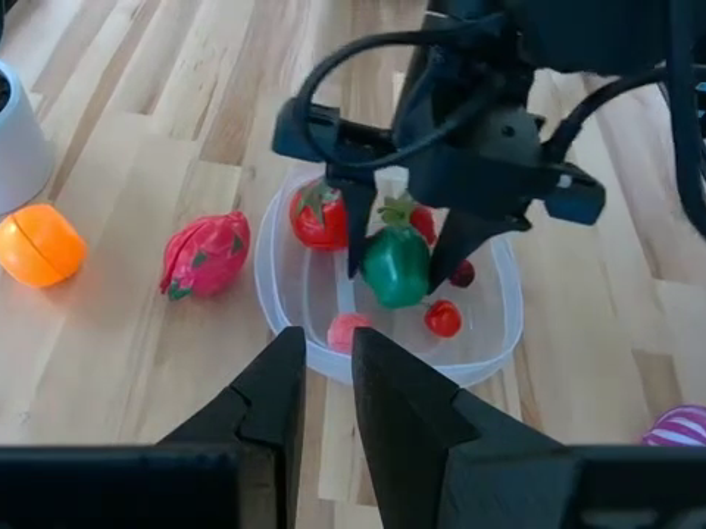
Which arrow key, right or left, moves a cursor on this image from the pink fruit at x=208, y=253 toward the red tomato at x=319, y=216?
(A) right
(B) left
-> A
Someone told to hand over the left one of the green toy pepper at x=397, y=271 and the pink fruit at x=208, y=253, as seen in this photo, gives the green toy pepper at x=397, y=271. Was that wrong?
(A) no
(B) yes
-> B
